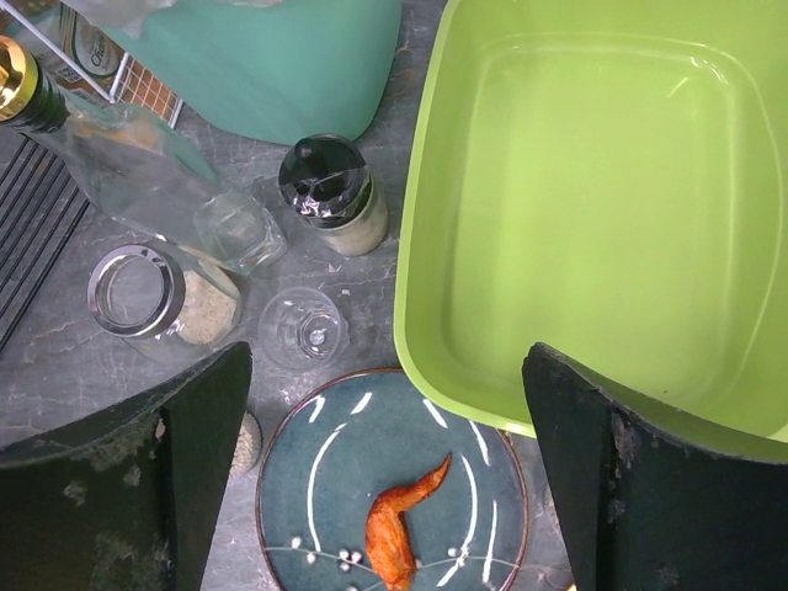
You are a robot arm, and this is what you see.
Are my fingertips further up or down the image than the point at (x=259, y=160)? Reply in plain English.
The fingertips are further down in the image.

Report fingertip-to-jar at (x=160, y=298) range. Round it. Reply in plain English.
Measured at the fingertips, my distance to the jar at (x=160, y=298) is 25 centimetres.

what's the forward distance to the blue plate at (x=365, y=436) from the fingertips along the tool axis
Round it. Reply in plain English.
Measured along the approach axis, the fingertips are short of the blue plate by 8 centimetres.

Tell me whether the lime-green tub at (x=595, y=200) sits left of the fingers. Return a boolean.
False

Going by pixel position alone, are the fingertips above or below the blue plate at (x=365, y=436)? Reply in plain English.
In the frame, the fingertips are above the blue plate at (x=365, y=436).

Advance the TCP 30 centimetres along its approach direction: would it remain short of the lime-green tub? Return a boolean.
False

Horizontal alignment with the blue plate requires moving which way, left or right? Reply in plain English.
Aligning the TCP with the blue plate requires a shift to the left.

